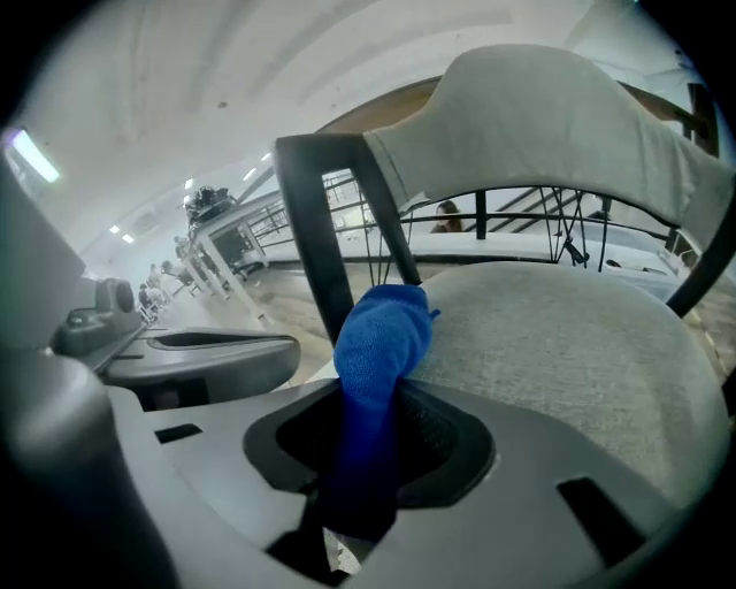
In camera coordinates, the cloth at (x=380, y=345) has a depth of 10.0 centimetres.
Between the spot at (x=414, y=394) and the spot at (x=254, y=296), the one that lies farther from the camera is the spot at (x=254, y=296).
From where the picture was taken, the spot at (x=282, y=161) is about 9.7 centimetres away.
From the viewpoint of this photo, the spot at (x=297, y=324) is 97.6 centimetres away.
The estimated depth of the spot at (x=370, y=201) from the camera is 18.2 centimetres.
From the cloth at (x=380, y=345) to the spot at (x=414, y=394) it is 3.3 centimetres.
